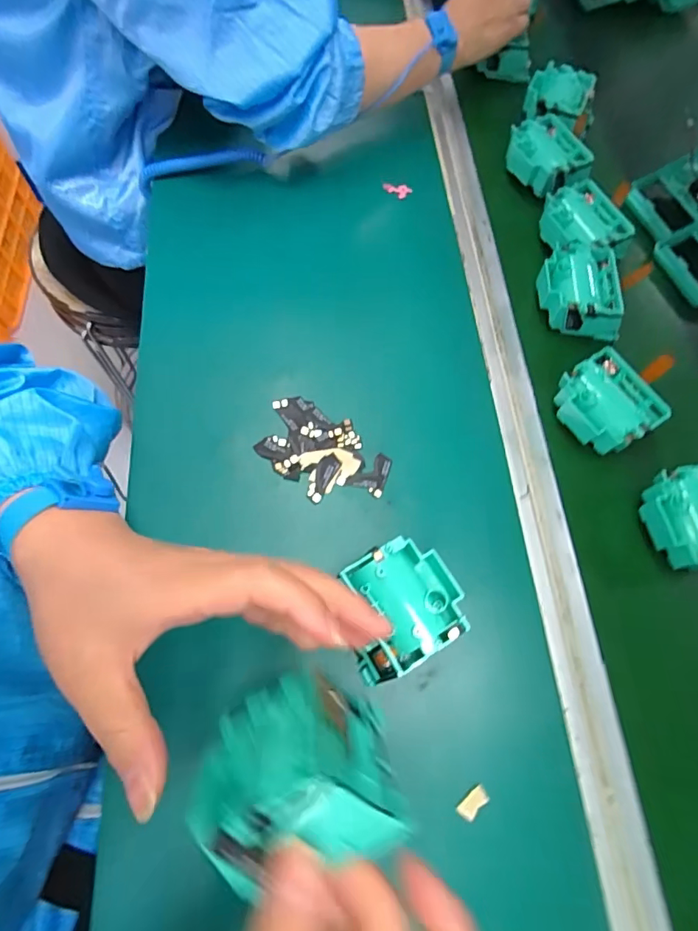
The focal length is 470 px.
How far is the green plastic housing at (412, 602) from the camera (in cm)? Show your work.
Endpoints: (357, 660), (463, 590)
True size ≈ 8.5 cm
Size in the image = √((463 - 357)² + (660 - 590)²) = 127 px
Depth = focal length · true size / size in the image = 470 · 8.5 / 127 = 31.5 cm
